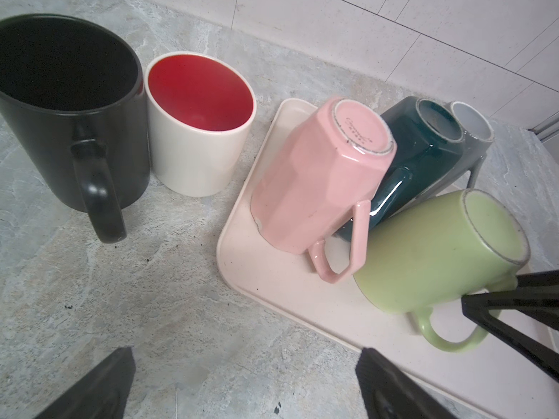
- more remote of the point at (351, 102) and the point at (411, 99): point at (411, 99)
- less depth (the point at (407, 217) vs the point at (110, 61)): point at (110, 61)
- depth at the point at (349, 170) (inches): 6.3
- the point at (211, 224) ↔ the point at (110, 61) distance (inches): 5.4
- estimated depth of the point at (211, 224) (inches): 8.6
